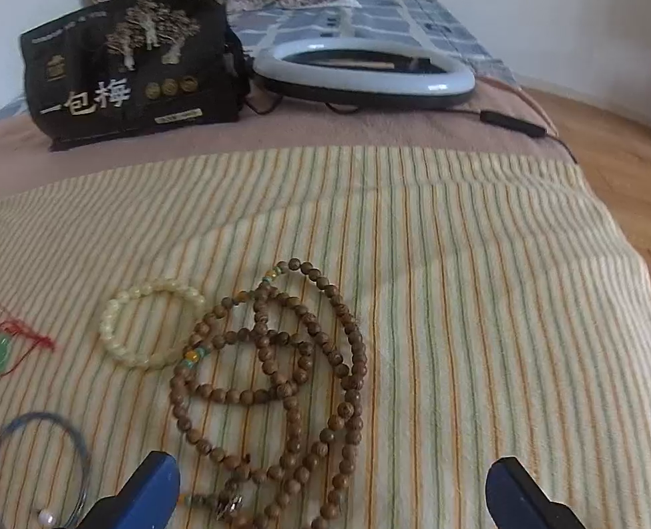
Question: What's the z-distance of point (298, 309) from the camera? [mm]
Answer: The z-distance from the camera to point (298, 309) is 201 millimetres.

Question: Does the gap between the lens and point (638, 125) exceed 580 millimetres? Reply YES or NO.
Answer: YES

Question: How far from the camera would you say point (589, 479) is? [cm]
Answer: The camera sees point (589, 479) at a depth of 13.9 centimetres.

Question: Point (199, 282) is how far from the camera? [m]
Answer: The z-distance from the camera to point (199, 282) is 0.220 metres.

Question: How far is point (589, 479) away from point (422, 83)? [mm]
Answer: Point (422, 83) lies at a distance from point (589, 479) of about 354 millimetres.

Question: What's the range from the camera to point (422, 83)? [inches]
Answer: Point (422, 83) sits 14.4 inches from the camera.

